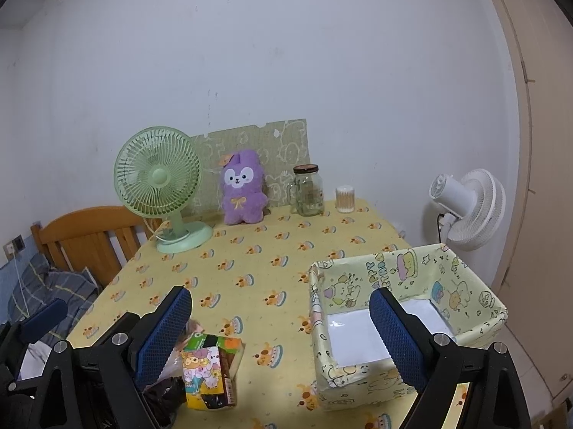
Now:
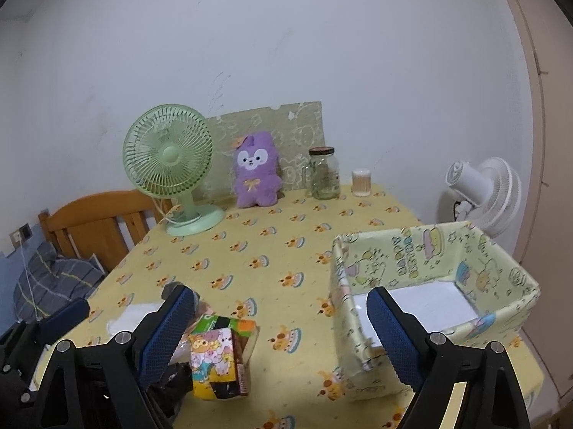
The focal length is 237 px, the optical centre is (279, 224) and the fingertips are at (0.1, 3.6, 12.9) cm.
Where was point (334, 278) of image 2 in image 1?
[311, 301]
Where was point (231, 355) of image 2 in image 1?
[219, 371]
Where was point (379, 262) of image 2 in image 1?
[354, 285]
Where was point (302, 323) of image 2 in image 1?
[284, 340]
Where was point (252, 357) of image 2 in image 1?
[238, 372]
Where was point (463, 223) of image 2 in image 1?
[438, 246]
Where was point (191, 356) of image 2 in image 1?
[183, 372]
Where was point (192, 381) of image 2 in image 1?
[185, 393]
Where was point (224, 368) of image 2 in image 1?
[213, 382]
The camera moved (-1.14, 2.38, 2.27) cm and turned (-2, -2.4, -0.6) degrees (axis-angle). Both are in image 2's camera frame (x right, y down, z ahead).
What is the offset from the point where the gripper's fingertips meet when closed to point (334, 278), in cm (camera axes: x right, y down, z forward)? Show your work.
Match in image 1: (311, 301)
Lens distortion: too large to triangulate
Depth by eye ≈ 22.8 cm
Right of the camera ≈ 5.5 cm
Down from the camera ≈ 5.4 cm
Offset = (right, down, depth) - fingertips = (5.5, 5.4, 22.8) - (0.1, 3.6, 12.9) = (5.4, 1.8, 9.9) cm
If I closed now, would that point be between the fingertips? no
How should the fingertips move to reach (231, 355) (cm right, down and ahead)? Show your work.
Match in image 1: (219, 371)
Lens distortion: too large to triangulate
Depth by eye ≈ 19.5 cm
Right of the camera ≈ -4.6 cm
Down from the camera ≈ 12.4 cm
Offset = (right, down, depth) - fingertips = (-4.6, 12.4, 19.5) - (0.1, 3.6, 12.9) = (-4.7, 8.8, 6.6) cm
If I closed now, would that point be between the fingertips? no
